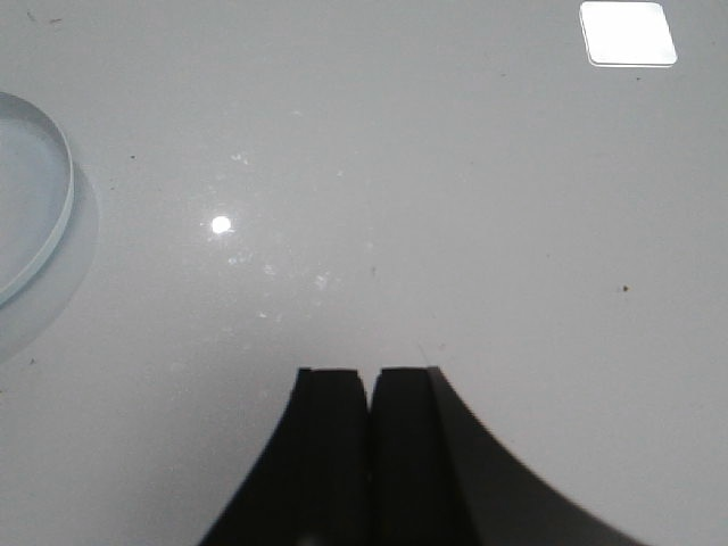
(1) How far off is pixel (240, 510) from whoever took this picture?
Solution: About 0.07m.
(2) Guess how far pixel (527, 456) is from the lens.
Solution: About 0.29m.
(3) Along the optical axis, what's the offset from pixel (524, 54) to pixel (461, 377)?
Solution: About -0.11m.
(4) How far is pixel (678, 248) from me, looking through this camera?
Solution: About 0.35m.
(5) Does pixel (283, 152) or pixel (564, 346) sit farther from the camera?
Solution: Pixel (283, 152).
